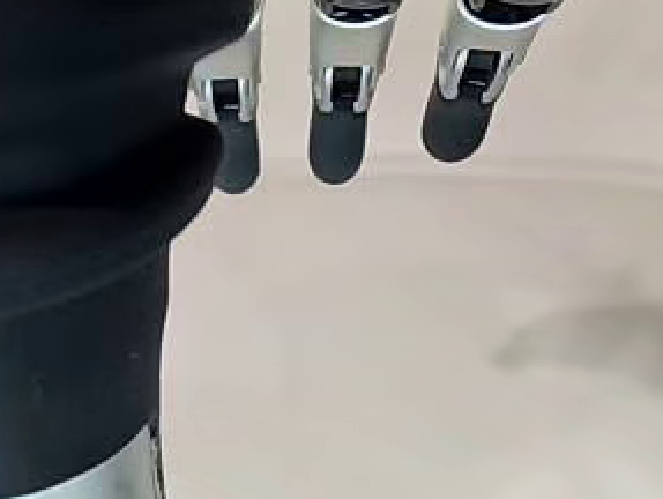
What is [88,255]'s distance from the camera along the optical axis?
0.059 metres

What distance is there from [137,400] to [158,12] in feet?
0.124

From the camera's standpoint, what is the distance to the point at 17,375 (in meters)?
0.062

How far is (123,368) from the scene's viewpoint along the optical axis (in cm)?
6.6

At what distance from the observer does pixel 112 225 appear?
2.34 inches

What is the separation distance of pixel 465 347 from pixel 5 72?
297 millimetres

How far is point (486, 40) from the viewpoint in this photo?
0.151 m

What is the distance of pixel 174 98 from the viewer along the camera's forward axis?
0.062m

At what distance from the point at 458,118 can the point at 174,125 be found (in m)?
0.126

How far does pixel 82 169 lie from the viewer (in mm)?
56

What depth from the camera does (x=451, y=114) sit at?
0.178 meters

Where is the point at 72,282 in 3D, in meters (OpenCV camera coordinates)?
(-0.023, 0.003, 0.059)

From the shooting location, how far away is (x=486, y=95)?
17.3cm

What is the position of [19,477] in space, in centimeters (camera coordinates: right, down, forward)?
(-3.1, 2.3, 6.5)

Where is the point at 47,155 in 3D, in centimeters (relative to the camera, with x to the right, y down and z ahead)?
(-2.2, -0.7, 5.3)
